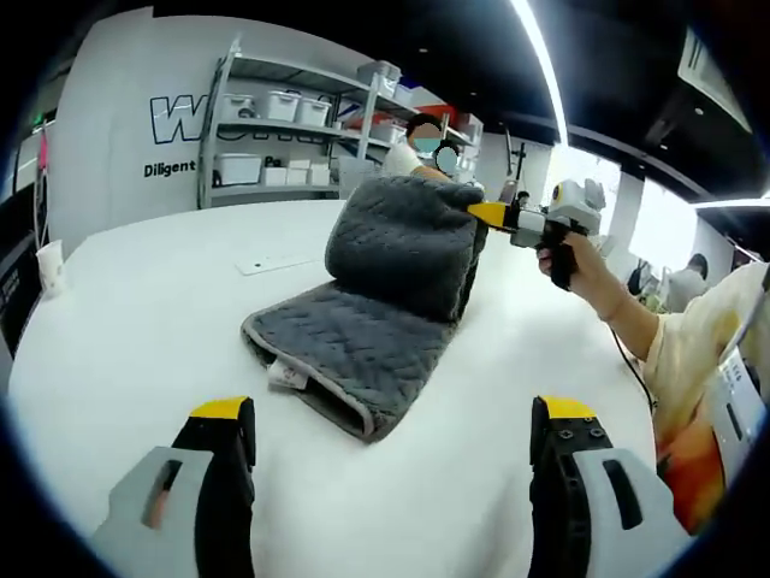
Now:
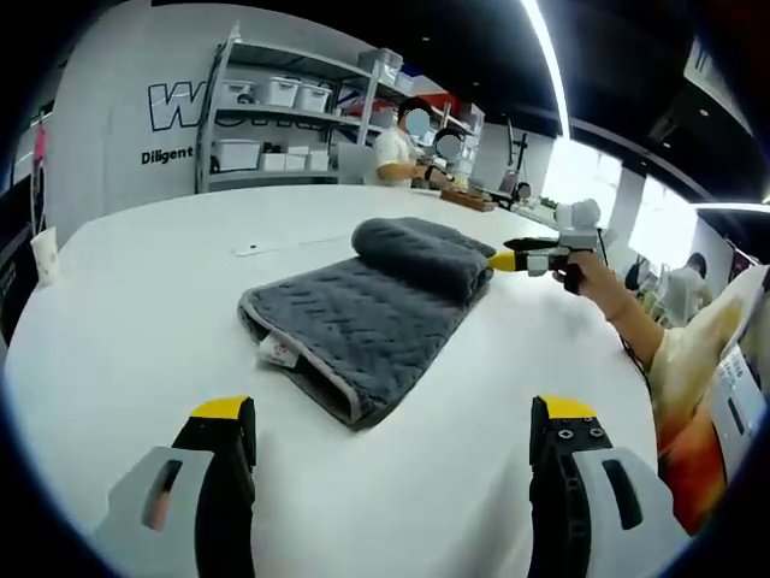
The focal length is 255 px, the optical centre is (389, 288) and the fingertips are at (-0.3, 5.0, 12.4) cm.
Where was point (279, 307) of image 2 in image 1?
[282, 331]
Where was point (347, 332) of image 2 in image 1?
[349, 351]
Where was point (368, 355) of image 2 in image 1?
[372, 372]
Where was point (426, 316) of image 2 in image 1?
[421, 330]
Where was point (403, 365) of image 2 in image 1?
[406, 379]
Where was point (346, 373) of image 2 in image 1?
[356, 392]
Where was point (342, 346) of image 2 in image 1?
[347, 365]
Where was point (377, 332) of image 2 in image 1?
[377, 350]
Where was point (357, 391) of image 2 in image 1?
[369, 408]
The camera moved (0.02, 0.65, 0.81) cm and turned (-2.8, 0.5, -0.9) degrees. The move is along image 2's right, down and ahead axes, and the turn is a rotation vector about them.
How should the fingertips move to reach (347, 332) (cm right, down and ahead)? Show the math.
Match in image 1: (349, 351)
Lens distortion: small
With the camera's turn undone = (349, 351) rotated by (2.8, -0.5, 0.9) degrees = (346, 337)
Disparity in y = 337 - 332 = 5 px, too small to triangulate
Estimated depth: about 21.0 cm
Right of the camera: about -3.6 cm
Down from the camera: about 3.7 cm
Offset = (right, down, depth) - fingertips = (-3.6, 3.7, 21.0) - (-0.3, 5.0, 12.4) = (-3.3, -1.3, 8.6) cm
Between the fingers? no
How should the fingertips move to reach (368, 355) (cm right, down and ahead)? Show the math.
Match in image 1: (372, 372)
Lens distortion: small
With the camera's turn undone = (372, 372) rotated by (2.8, -0.5, 0.9) degrees = (369, 358)
Disparity in y = 358 - 355 = 3 px, too small to triangulate
Estimated depth: about 18.9 cm
Right of the camera = (x - centre x) * depth / focal length = (368 - 389) * 18.9 / 255 = -1.6 cm
Down from the camera = (y - centre y) * depth / focal length = (355 - 288) * 18.9 / 255 = 5.0 cm
Offset = (right, down, depth) - fingertips = (-1.6, 5.0, 18.9) - (-0.3, 5.0, 12.4) = (-1.3, 0.0, 6.5) cm
Between the fingers? no
